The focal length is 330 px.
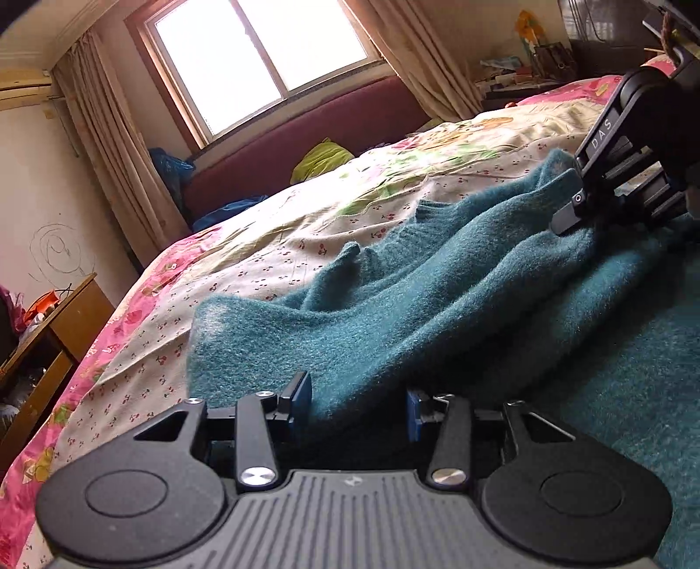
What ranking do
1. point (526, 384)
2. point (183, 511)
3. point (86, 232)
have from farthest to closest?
point (86, 232) > point (526, 384) > point (183, 511)

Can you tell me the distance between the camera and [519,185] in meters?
0.280

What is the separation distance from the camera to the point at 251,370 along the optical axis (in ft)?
0.614

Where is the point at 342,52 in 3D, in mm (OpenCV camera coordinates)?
(-74, -1735, 1754)

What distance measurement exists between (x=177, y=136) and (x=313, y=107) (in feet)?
3.182

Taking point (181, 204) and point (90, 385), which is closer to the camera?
point (90, 385)

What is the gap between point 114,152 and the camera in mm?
1579

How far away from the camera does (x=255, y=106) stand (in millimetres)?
1923

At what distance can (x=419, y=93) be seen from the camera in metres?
1.587

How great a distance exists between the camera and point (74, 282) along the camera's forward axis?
1388 millimetres

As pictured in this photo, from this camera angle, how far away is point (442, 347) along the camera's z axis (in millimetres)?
136

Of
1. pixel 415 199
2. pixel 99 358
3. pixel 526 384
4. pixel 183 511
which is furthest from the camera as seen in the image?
pixel 99 358

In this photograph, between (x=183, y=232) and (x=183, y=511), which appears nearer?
(x=183, y=511)

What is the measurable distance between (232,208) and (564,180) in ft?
5.898

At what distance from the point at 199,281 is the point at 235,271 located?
0.082 m

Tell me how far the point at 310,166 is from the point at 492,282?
1770 mm

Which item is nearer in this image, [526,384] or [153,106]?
[526,384]

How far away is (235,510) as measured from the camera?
4.9 cm

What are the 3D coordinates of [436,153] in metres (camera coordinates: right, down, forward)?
(0.167, -0.303, 0.591)

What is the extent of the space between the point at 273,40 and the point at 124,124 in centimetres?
117.4

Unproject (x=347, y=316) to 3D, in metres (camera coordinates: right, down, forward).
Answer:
(-0.004, 0.008, 0.224)

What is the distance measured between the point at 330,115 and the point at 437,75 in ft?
2.261

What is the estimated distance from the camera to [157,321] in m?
0.402
